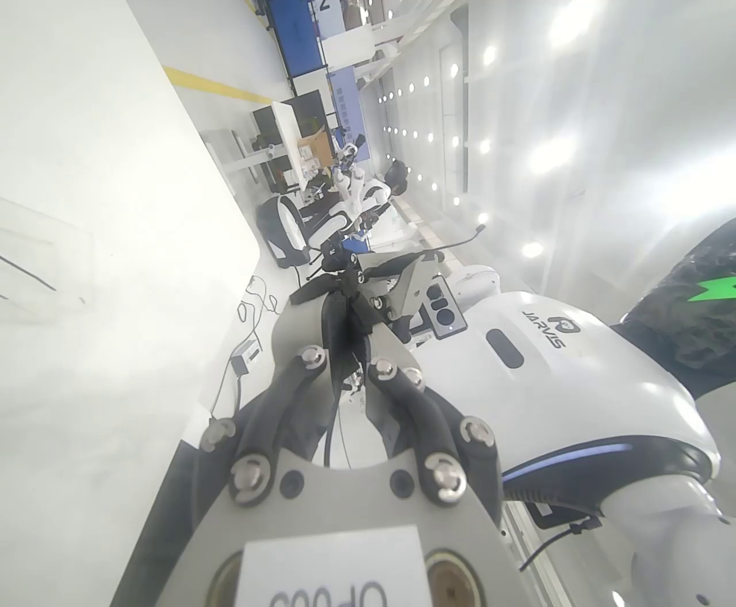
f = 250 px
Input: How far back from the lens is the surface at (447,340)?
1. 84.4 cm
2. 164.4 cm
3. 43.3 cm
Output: 3. 43.3 cm
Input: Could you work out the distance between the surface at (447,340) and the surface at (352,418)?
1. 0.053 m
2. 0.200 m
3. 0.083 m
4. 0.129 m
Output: 2. 0.200 m
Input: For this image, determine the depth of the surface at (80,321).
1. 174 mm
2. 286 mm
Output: 2. 286 mm
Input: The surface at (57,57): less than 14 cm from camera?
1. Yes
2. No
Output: 2. No
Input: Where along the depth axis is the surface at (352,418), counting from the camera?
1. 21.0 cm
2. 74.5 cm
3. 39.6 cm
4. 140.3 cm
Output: 3. 39.6 cm
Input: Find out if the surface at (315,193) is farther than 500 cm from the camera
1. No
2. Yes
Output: 1. No
